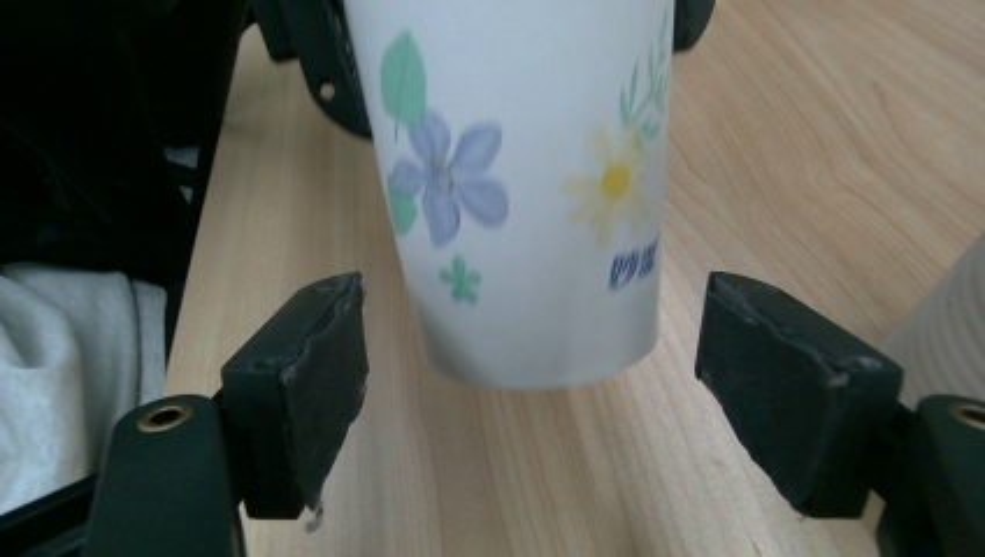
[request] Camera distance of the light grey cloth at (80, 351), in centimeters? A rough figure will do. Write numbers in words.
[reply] Twenty-three centimetres.
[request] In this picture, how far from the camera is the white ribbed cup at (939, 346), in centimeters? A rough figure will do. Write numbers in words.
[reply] Twelve centimetres.
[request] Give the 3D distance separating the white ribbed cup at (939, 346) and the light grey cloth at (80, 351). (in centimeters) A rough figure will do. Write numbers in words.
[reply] Thirty-two centimetres.
